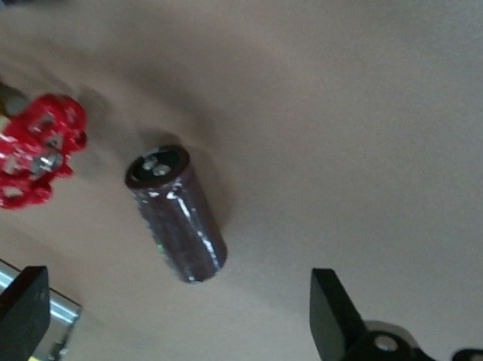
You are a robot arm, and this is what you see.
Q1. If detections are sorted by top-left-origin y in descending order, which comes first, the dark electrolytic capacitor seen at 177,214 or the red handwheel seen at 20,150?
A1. The dark electrolytic capacitor.

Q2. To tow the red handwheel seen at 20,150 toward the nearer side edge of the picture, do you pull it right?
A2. No.

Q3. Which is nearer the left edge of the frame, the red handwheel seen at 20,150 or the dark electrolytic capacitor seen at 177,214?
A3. The red handwheel.

